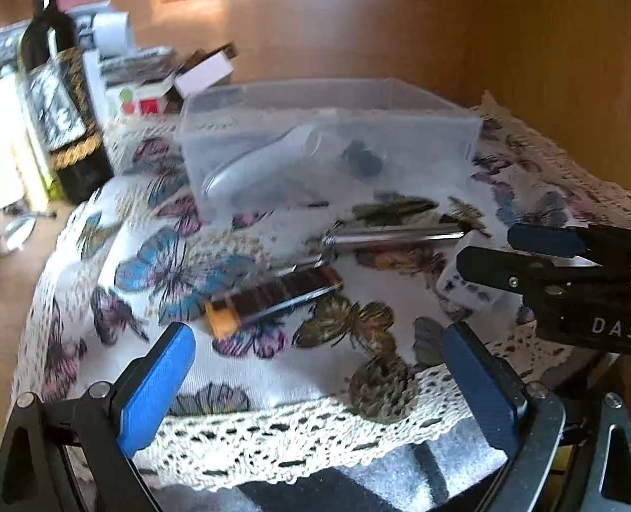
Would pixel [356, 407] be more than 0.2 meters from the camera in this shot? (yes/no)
No

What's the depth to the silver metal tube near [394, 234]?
0.208 meters

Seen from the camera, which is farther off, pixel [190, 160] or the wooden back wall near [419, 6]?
The wooden back wall near [419, 6]

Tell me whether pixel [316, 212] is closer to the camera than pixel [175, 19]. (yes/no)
Yes

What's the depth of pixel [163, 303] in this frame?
0.169 meters

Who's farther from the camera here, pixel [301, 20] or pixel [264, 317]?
Pixel [301, 20]

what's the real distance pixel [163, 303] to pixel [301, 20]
0.423 meters

